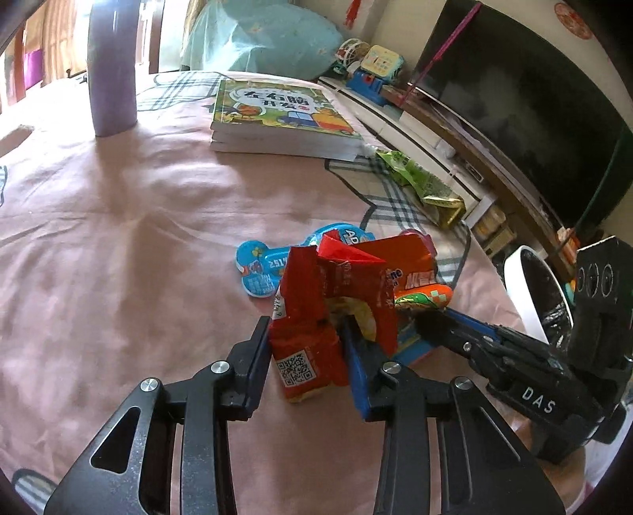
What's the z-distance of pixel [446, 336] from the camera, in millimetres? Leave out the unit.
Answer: 122
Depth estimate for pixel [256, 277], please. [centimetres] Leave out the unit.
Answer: 13.7
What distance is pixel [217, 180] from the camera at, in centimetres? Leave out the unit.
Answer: 18.0
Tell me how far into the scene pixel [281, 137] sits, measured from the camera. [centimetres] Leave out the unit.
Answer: 21.2
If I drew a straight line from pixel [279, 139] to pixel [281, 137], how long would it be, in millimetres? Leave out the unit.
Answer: 3
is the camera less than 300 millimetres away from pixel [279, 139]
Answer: Yes.
